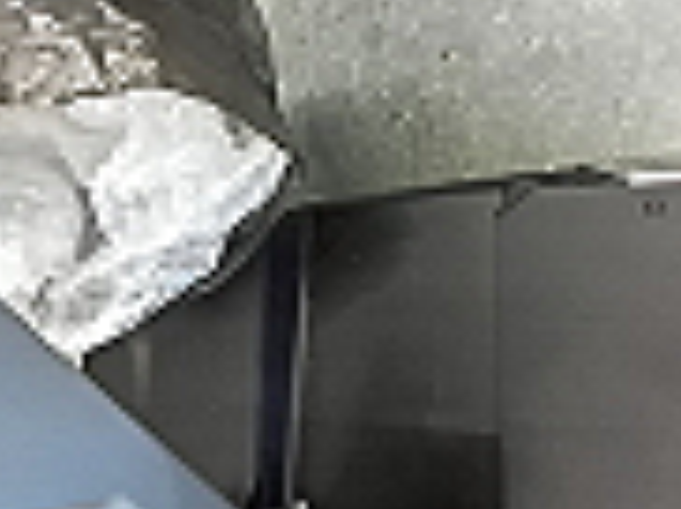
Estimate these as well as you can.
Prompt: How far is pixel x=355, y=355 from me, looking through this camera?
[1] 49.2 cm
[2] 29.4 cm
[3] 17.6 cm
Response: 1

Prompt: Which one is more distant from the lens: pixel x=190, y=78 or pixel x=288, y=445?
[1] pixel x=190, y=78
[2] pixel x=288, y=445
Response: 2

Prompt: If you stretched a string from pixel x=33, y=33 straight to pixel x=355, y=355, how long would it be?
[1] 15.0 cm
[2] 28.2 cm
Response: 2

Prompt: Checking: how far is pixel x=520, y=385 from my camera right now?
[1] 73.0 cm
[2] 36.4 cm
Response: 2

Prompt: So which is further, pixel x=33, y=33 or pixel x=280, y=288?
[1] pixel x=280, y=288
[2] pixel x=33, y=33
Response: 1

